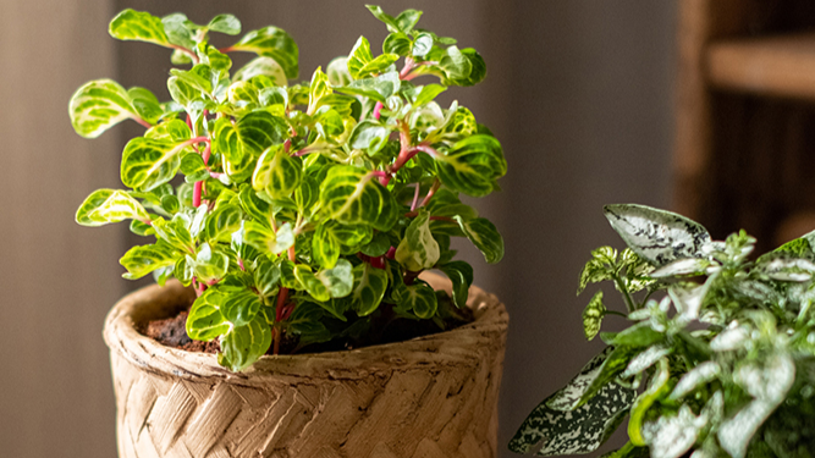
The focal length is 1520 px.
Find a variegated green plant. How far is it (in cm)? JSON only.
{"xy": [297, 182], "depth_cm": 46.2}
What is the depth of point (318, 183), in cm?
46.8
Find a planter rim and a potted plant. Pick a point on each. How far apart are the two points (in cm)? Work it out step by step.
Planter rim: pixel (304, 362), depth ≈ 48.4 cm
Potted plant: pixel (301, 343), depth ≈ 50.5 cm
Difference across the image ≈ 0.6 cm
Depth difference = 50.5 - 48.4 = 2.1 cm
Straight-line distance = sqrt(difference across the image^2 + depth difference^2) = sqrt(0.6^2 + 2.1^2) = 2.2 cm
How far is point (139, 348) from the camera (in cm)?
50.4
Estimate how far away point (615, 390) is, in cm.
48.3
